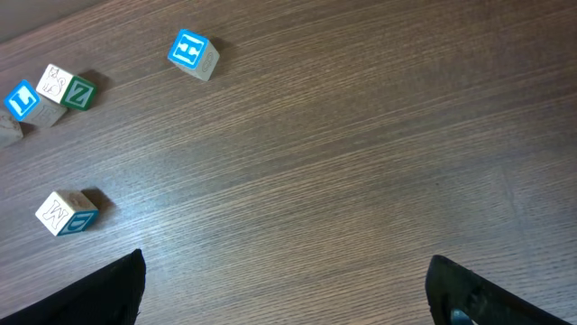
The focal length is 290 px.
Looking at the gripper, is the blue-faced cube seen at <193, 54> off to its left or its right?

left

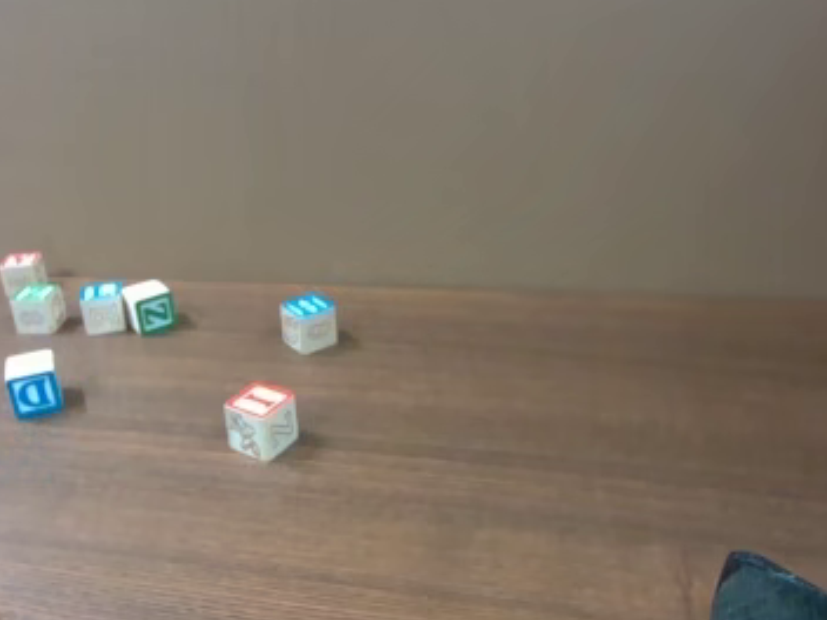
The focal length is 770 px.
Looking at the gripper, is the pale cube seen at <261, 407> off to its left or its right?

left

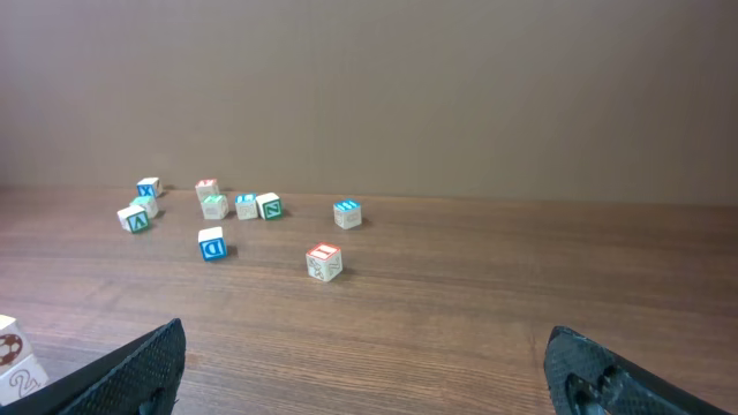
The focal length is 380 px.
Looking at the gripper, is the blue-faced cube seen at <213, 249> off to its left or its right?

left

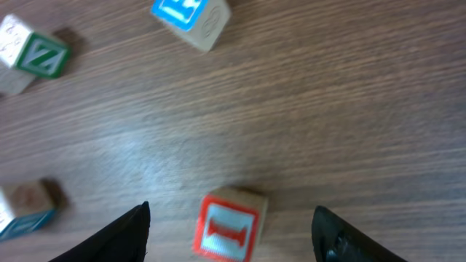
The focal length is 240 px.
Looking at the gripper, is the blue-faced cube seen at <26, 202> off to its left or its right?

left

